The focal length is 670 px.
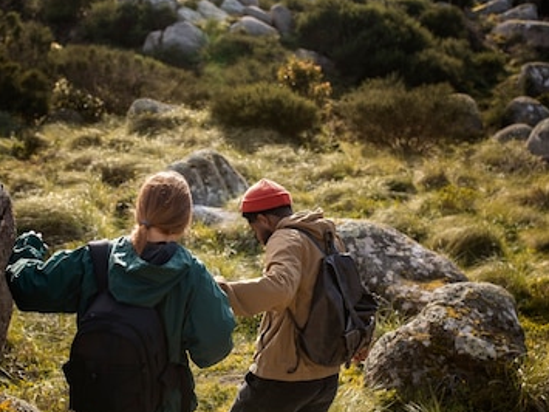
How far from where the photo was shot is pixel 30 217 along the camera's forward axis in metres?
6.83

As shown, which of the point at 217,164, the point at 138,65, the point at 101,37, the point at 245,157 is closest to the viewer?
the point at 217,164

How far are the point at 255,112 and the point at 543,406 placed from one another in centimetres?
845

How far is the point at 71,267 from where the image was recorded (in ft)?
7.40

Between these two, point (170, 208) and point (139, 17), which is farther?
point (139, 17)

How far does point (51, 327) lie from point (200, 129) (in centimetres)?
693

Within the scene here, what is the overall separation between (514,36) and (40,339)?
19.0 m

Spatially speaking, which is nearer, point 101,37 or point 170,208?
point 170,208

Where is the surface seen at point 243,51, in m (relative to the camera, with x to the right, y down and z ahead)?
(-0.80, -3.86, 17.26)

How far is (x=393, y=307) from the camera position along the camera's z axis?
5567mm

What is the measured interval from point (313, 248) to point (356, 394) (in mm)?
1863

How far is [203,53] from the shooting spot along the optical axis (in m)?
17.3

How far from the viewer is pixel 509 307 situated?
4727mm

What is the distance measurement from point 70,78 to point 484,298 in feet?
35.2

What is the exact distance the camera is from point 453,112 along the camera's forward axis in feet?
41.3

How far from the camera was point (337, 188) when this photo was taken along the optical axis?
28.9ft

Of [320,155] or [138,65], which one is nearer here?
[320,155]

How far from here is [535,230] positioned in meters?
8.14

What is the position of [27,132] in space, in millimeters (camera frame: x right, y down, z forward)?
(-3951, -1172, 10638)

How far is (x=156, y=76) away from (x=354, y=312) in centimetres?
1208

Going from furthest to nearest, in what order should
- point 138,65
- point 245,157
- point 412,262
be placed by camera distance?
1. point 138,65
2. point 245,157
3. point 412,262

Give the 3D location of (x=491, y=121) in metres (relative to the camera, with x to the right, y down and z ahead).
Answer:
(4.24, -1.64, 13.67)

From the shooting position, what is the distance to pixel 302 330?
2.58 meters
